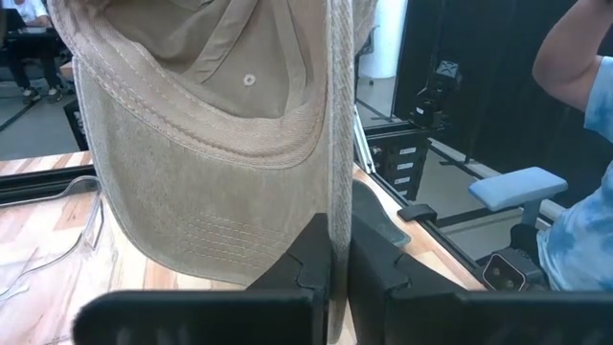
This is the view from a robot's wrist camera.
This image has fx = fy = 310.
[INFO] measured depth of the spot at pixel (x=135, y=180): 0.174 metres
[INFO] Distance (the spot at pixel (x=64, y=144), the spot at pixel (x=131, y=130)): 3.182 metres
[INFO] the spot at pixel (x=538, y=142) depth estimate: 1.936 metres
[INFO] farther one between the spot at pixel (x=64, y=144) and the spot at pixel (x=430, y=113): The spot at pixel (x=64, y=144)
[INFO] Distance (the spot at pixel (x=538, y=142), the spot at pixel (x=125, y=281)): 2.311 metres
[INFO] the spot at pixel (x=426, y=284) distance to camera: 0.060 metres
